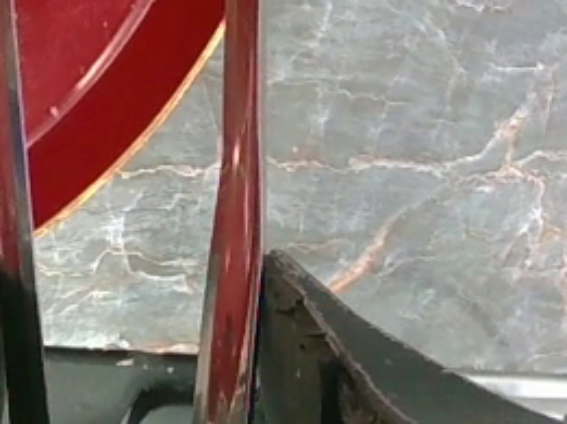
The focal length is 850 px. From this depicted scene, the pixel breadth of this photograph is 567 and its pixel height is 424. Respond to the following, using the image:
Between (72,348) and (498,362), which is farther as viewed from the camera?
(498,362)

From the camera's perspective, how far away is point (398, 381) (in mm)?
94

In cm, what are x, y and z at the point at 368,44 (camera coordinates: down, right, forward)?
(-5.4, 2.7, 28.0)

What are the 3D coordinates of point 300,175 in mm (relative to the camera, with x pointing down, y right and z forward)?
(-13, 5, 294)

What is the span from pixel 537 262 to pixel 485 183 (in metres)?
0.059

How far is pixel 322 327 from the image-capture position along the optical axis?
109mm

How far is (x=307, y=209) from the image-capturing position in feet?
0.993

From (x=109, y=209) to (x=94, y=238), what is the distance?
0.011m

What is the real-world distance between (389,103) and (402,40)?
0.022 m

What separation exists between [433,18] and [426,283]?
4.45 inches

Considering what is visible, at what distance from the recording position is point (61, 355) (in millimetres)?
283

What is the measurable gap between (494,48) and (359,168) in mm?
62

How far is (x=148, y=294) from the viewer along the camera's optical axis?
0.943 feet

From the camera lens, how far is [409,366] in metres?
0.099

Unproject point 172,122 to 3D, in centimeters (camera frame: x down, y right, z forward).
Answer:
(-2.7, -3.4, 25.9)

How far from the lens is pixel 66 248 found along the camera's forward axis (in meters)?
0.263

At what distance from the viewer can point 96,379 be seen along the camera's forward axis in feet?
0.965

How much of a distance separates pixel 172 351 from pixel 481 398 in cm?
22.6

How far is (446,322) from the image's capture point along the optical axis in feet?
1.218
